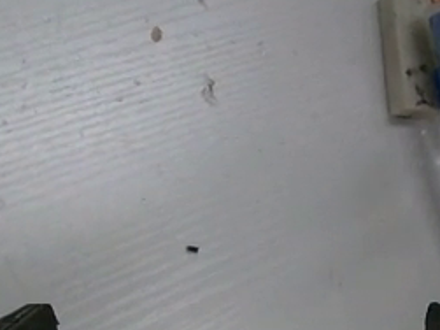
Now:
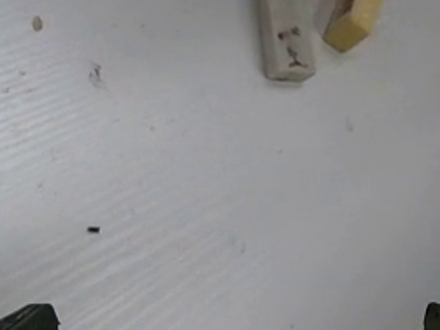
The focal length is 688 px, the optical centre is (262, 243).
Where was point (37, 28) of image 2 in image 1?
[156, 39]
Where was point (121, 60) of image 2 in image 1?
[236, 77]
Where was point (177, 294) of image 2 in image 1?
[270, 323]
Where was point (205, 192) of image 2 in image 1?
[308, 220]
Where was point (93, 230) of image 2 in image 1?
[192, 250]
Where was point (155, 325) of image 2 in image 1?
out of view
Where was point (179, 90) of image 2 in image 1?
[291, 112]
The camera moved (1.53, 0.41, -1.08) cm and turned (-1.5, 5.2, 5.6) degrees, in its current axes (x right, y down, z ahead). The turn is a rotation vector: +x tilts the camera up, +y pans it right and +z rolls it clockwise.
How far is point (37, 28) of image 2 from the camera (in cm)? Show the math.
Same point in image 1: (156, 39)
Lens distortion: small
Without the rotation = (156, 39) rotated by (1.5, -5.2, -5.6) degrees = (69, 30)
Shift in x = 69 − 37 = 32 px
Pixels from centre = 69 − 262 = -193 px
Depth = (focal length × move right − pixels from centre × move ahead) ÷ shift = (688 × 1.53 − (-193) × (-1.08)) ÷ 32 = (1052.64 − 208.44) ÷ 32 = 844.2 ÷ 32 = 26.4 cm
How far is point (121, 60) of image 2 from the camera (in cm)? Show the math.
Same point in image 1: (236, 77)
Lens distortion: small
Without the rotation = (236, 77) rotated by (1.5, -5.2, -5.6) degrees = (156, 63)
Shift in x = 156 − 121 = 35 px
Pixels from centre = 156 − 262 = -106 px
Depth = (focal length × move right − pixels from centre × move ahead) ÷ shift = (688 × 1.53 − (-106) × (-1.08)) ÷ 35 = (1052.64 − 114.48) ÷ 35 = 938.16 ÷ 35 = 26.8 cm
